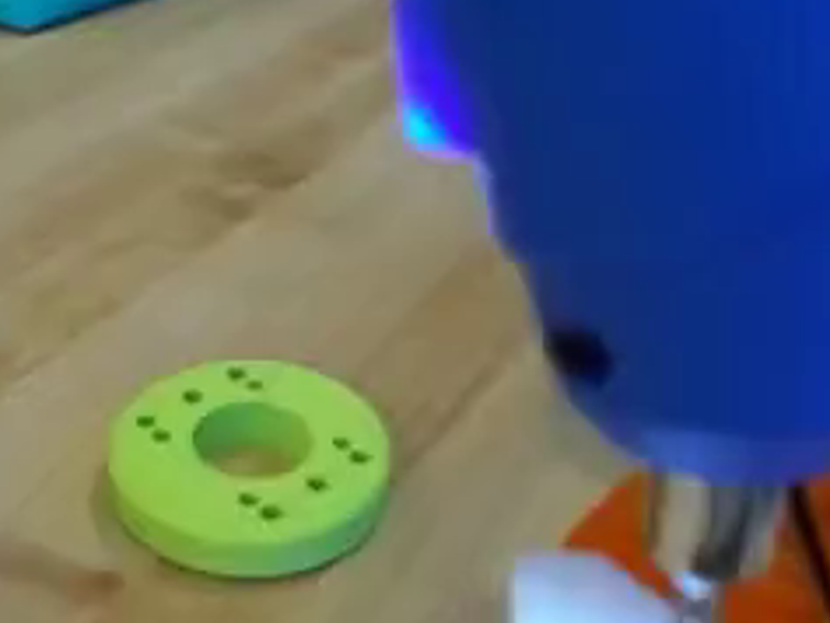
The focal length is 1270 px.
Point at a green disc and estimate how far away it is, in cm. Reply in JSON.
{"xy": [243, 442], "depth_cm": 42.0}
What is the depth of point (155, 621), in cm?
36.5
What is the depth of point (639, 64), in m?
0.10
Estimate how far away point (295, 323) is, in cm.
49.1
